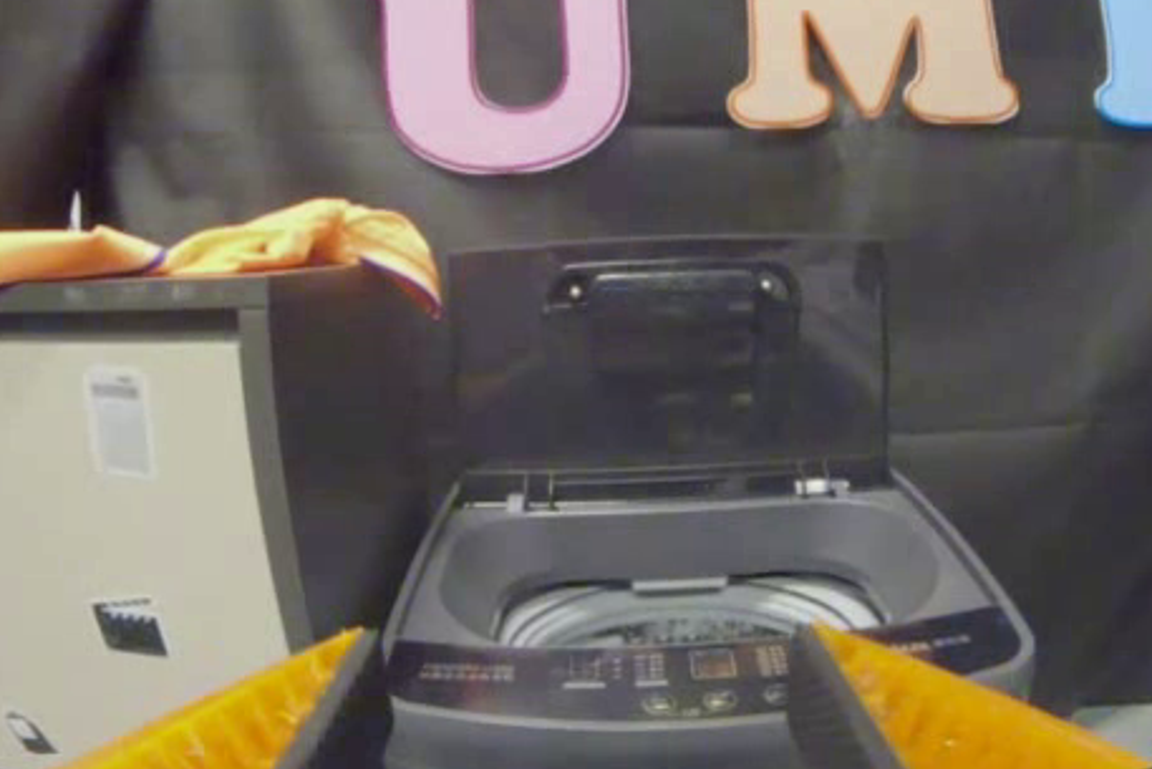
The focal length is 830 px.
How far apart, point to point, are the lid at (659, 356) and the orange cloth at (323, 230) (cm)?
28.1cm

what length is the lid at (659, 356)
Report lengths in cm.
33.4cm

